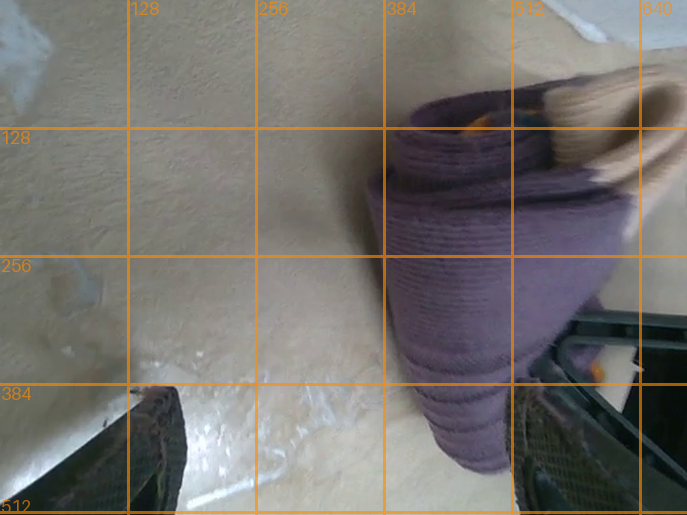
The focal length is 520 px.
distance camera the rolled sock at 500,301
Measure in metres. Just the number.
0.114
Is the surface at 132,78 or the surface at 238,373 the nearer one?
surface at 132,78
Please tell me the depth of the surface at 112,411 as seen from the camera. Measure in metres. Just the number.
0.104
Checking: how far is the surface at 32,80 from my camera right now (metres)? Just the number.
0.085
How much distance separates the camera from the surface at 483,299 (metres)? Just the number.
0.114
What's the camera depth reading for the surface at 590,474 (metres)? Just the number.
0.066
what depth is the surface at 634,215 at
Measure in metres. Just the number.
0.099
